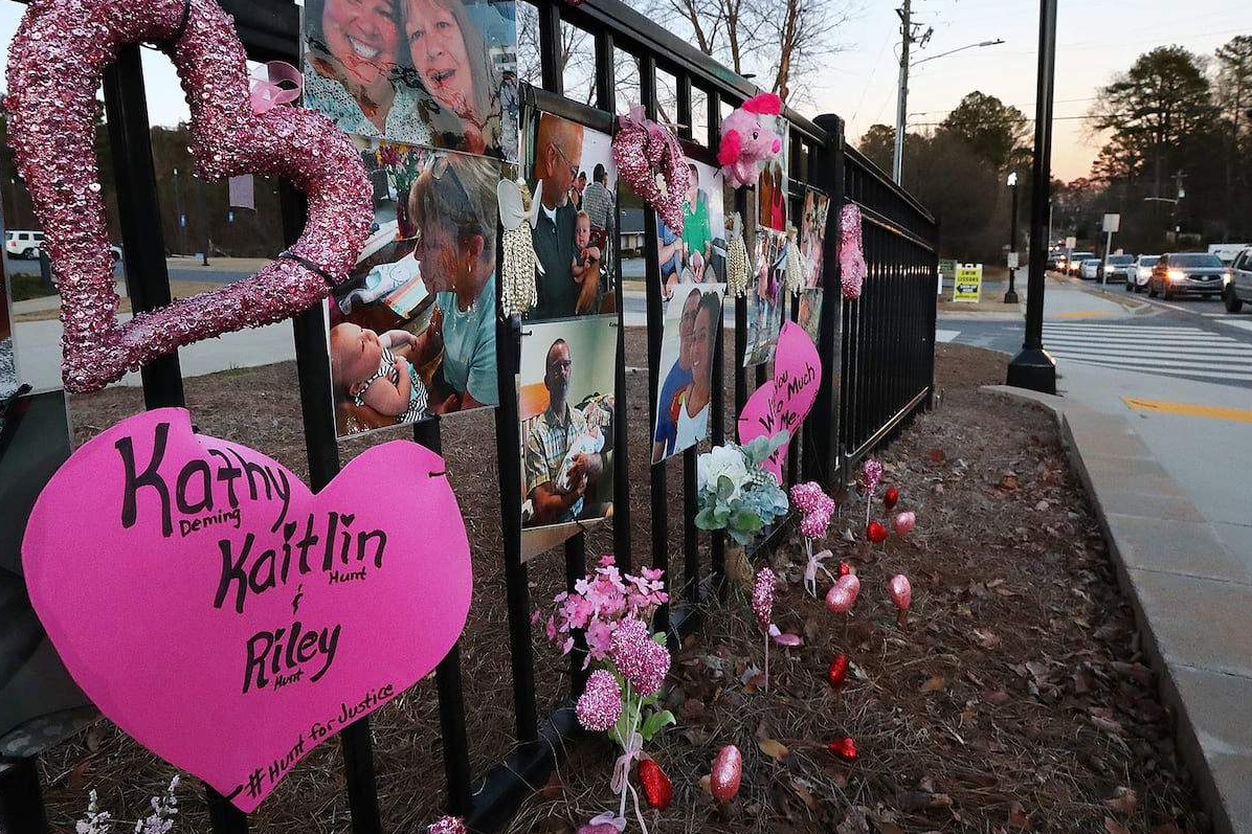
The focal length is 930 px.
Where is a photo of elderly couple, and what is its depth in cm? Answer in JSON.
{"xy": [403, 15], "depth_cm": 69.6}
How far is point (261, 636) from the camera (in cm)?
61.5
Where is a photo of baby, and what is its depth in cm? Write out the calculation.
Location: (418, 293)
Opposite edges: (395, 424), (445, 152)
Size in the image = sqrt((445 - 395)**2 + (424 - 152)**2) = 277 px
Physical size ~ 21.7 cm
Depth = focal length * physical size / size in the image = 930 * 21.7 / 277 = 72.9 cm
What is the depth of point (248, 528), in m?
0.598
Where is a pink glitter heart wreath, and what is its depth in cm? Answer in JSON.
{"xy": [217, 151], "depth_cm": 56.2}
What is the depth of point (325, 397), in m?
0.670
